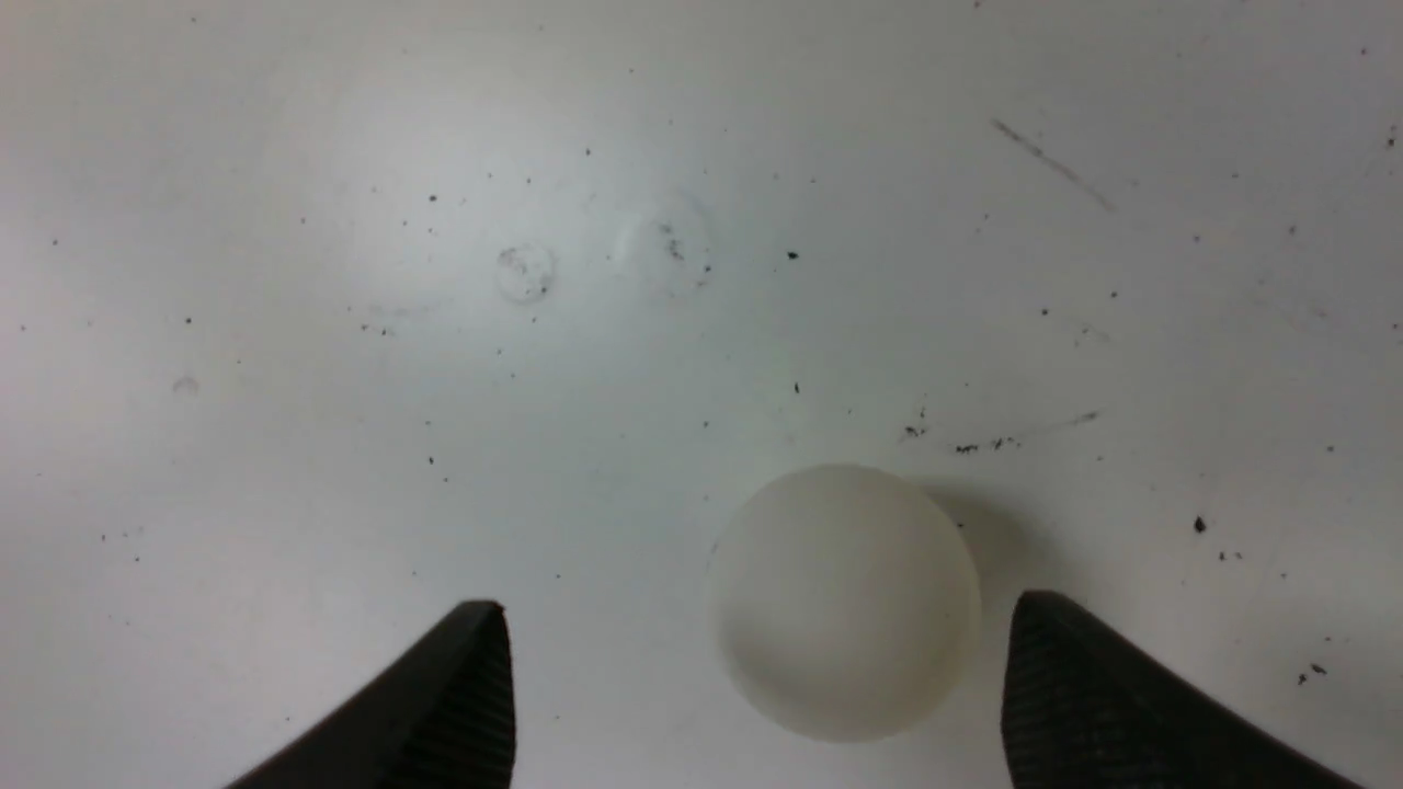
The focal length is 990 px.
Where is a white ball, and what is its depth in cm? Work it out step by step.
Position in the image: (840, 576)
Edges: (800, 471), (888, 734)
Apparent span = √((888 - 800)² + (734 - 471)²) = 277 px
True span ≈ 4.0 cm
Distance = focal length · true span / apparent span = 990 · 4.0 / 277 = 14.3 cm
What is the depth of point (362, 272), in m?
0.193
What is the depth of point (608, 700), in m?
0.181
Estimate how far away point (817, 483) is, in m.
0.149
